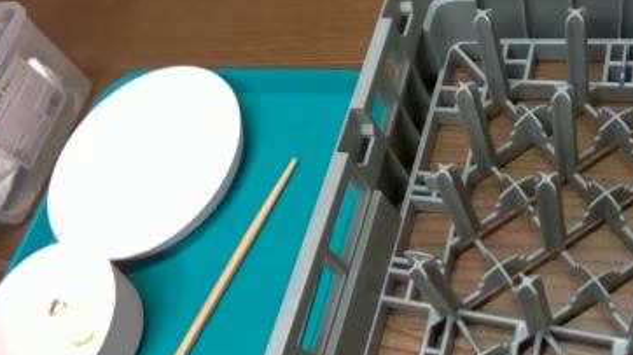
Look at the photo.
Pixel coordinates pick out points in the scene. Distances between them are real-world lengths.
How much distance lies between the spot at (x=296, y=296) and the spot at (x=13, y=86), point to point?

Approximately 37.5cm.

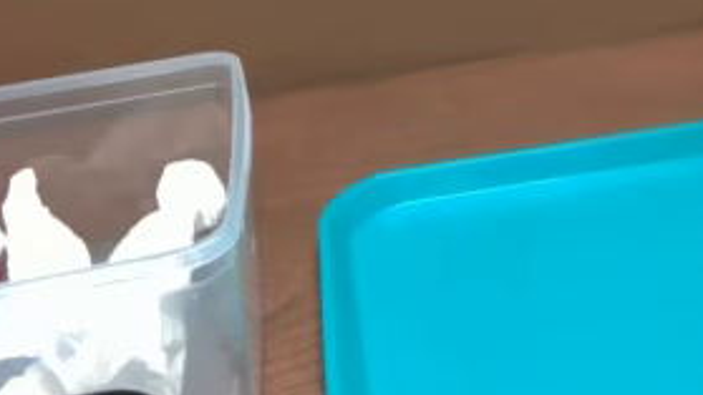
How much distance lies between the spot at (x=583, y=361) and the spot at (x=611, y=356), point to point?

Approximately 1.1cm.

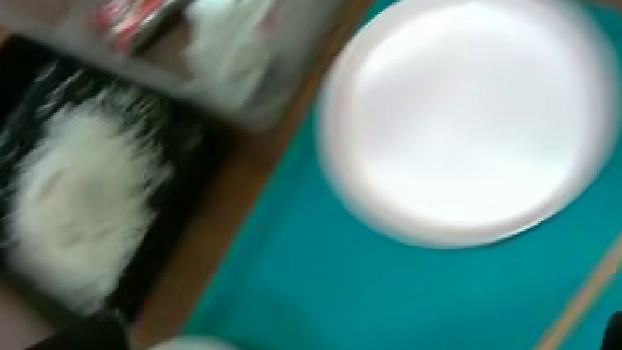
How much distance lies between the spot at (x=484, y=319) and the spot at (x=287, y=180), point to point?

Approximately 16.1cm.

